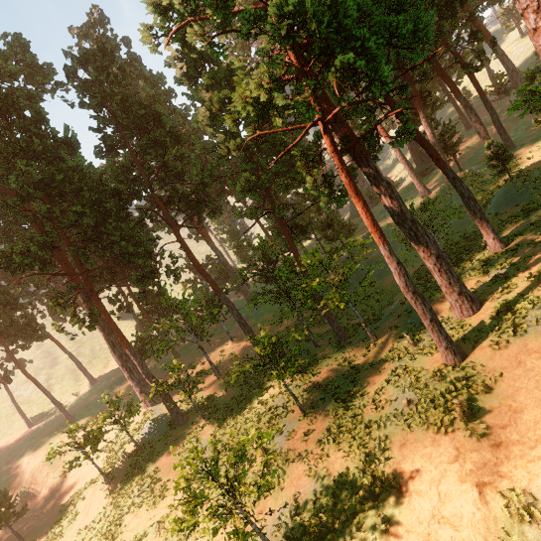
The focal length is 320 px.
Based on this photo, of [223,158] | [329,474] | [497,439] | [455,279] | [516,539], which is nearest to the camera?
[516,539]

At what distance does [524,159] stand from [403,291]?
81.1 feet

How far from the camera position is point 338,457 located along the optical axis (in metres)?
13.4

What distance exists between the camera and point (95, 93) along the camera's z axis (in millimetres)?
25618

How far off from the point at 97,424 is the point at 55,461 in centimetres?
1819

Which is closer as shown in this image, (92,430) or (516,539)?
(516,539)

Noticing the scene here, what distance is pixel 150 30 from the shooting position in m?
17.9

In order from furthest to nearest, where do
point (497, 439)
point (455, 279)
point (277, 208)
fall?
1. point (277, 208)
2. point (455, 279)
3. point (497, 439)

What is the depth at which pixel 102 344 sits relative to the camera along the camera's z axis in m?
67.6

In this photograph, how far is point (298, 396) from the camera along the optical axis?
19913 millimetres

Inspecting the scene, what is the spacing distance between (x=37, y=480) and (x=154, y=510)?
25654mm

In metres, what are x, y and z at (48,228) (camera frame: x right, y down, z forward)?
(-16.51, -3.07, 23.14)

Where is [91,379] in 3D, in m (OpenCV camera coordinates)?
(-29.54, 18.06, 51.07)

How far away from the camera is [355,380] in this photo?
17945 millimetres

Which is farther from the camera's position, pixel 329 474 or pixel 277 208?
pixel 277 208

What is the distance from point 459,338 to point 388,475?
721cm

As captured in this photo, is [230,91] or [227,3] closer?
[227,3]

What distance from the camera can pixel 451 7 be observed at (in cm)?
2784

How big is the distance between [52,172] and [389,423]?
86.1ft

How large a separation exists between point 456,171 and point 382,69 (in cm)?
3488

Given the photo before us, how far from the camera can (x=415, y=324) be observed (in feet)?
62.5

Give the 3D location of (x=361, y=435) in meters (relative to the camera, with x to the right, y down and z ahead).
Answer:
(3.94, 7.15, 13.69)

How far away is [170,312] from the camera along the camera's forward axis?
154 ft
